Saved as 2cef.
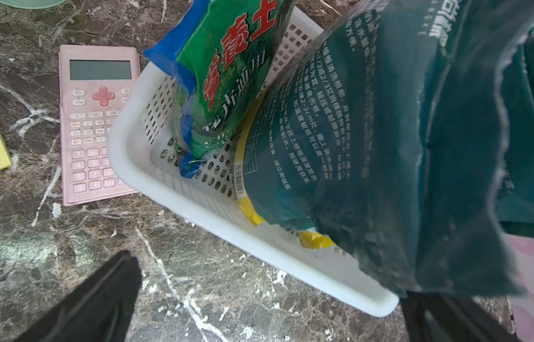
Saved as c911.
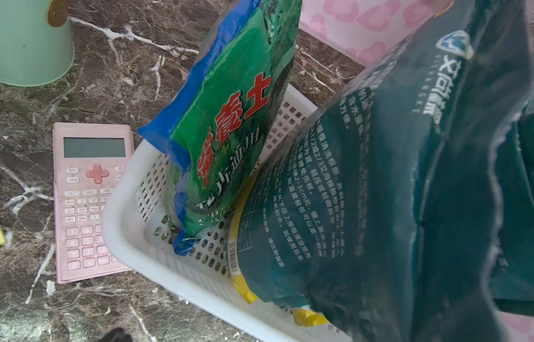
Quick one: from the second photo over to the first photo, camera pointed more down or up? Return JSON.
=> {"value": "down"}
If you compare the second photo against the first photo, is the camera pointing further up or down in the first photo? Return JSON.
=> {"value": "down"}
